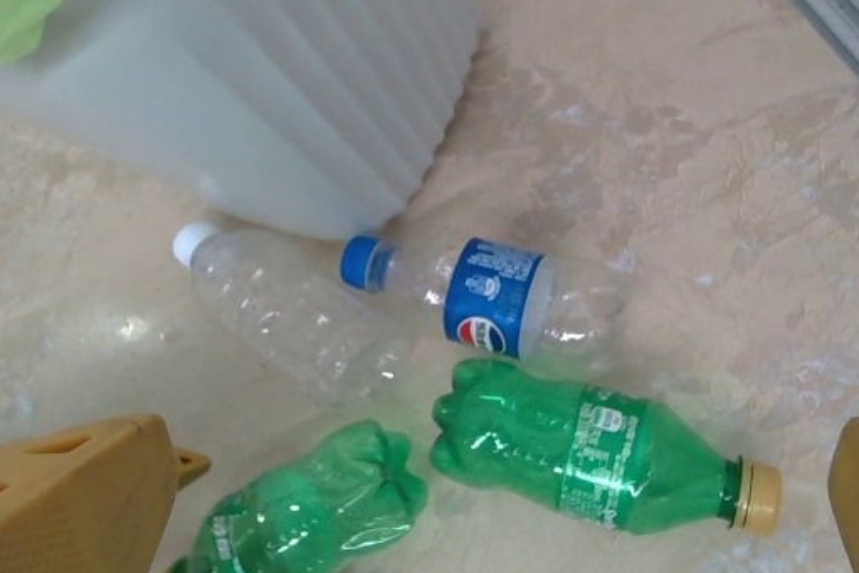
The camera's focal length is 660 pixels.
1. If the gripper sweeps from the far left of the camera view to the far right, does it pass the green bottle located at (x=607, y=457) after or before passing its current position?
After
2. If this photo were cut into a left photo and a right photo, which one, left or right, would the white cap located at (x=192, y=234) mostly fit into?
Left
3. If the arm was aimed at the white cap located at (x=192, y=234) but stopped at the green bottle located at (x=607, y=457), on which side of its target did it miss, left or right?
Right
